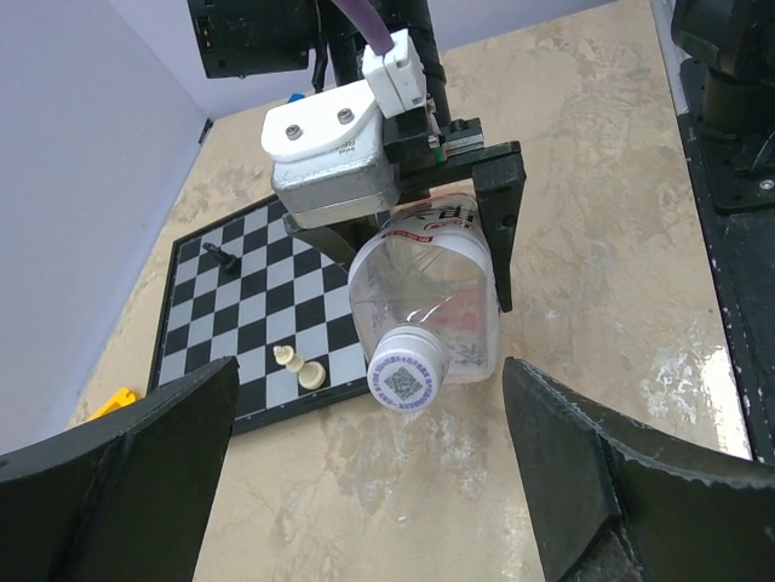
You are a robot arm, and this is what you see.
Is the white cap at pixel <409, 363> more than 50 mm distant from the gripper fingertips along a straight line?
no
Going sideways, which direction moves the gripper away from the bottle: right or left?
left
